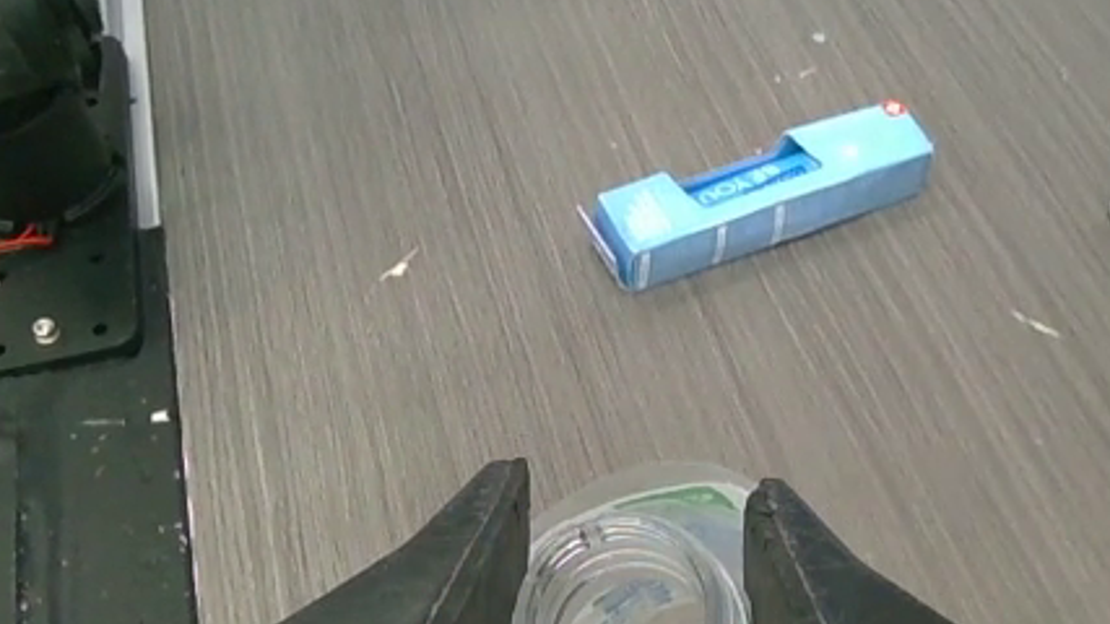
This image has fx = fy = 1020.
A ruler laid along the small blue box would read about 6.5 inches.
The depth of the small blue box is 18.4 inches.
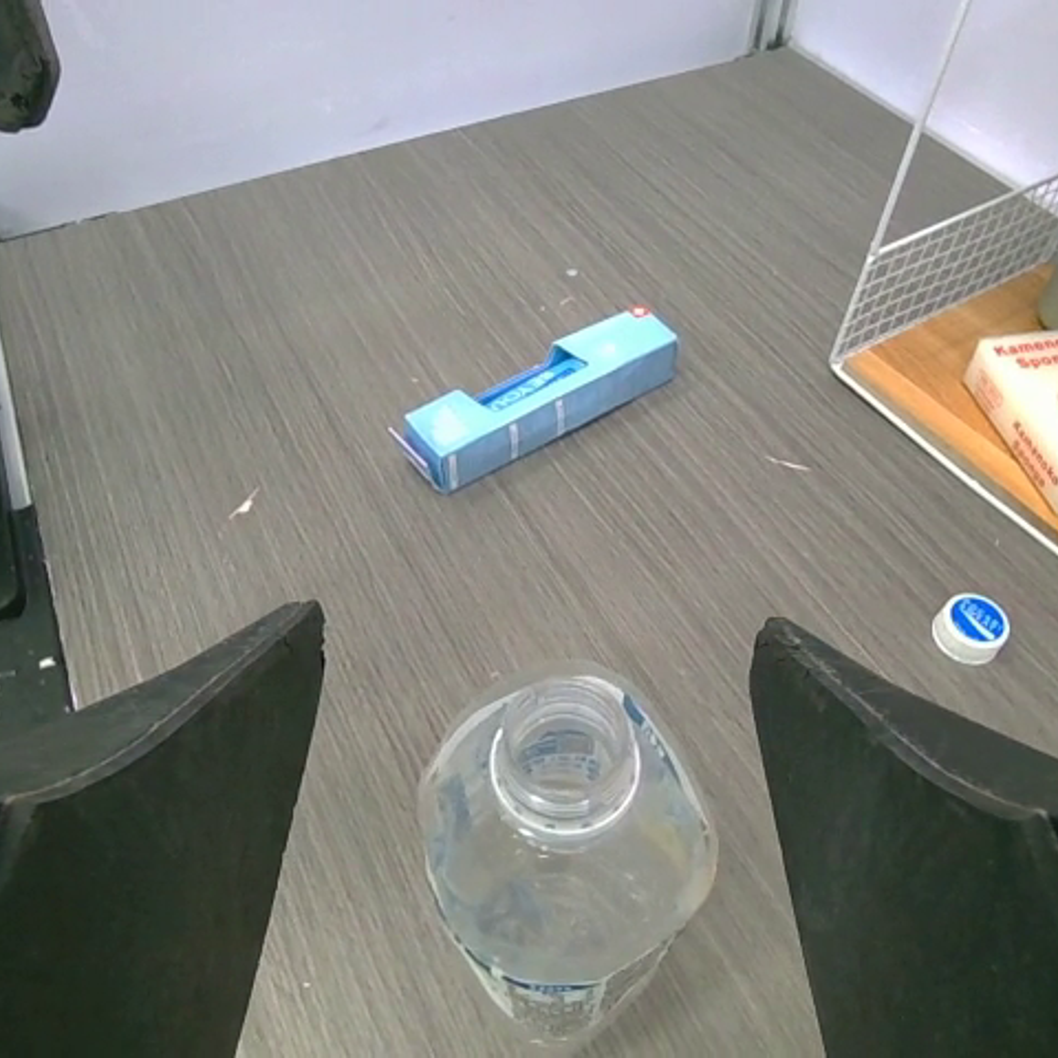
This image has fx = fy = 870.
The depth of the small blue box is 17.3 inches.
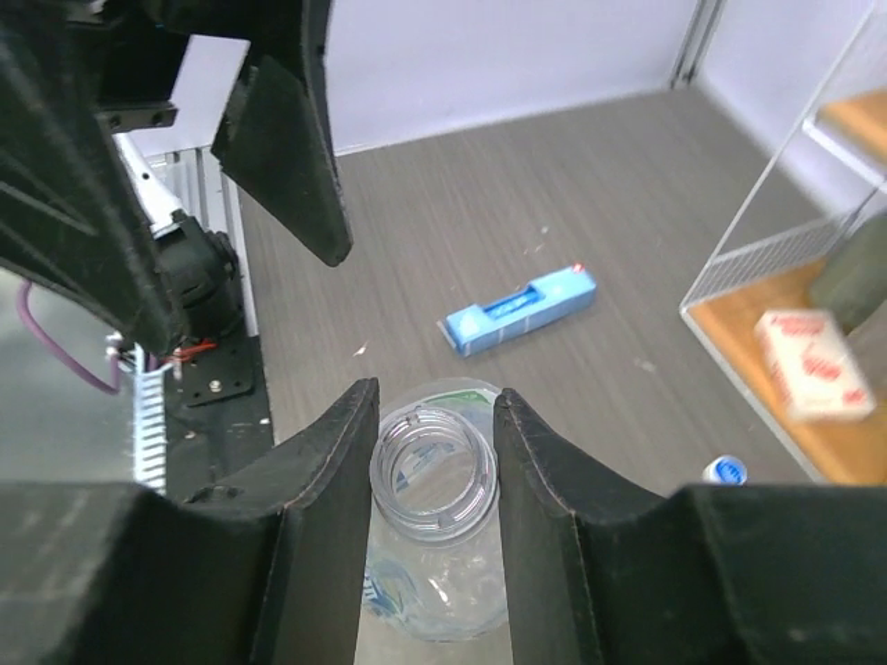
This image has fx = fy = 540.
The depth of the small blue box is 22.3 inches.
